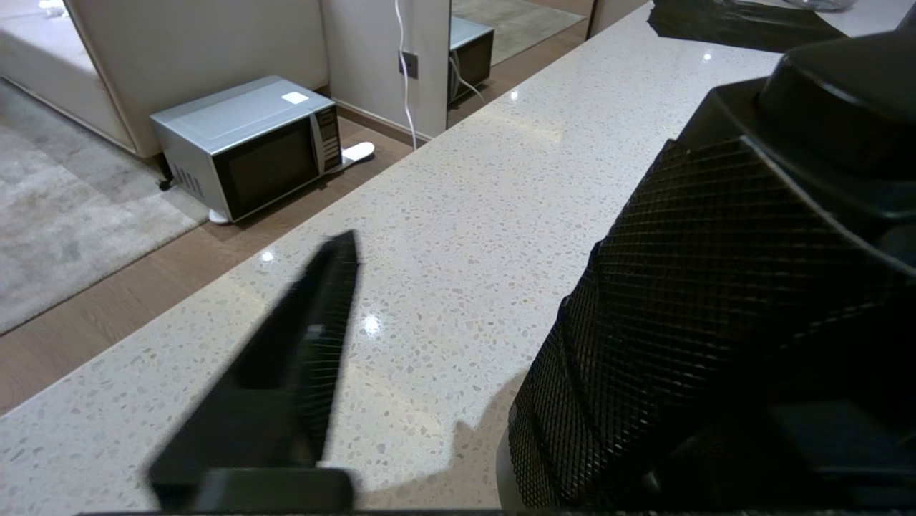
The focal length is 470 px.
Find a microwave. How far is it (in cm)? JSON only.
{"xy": [249, 140], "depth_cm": 134.6}
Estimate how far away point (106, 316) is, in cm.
119.1
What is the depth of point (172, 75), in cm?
137.9
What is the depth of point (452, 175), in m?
0.34
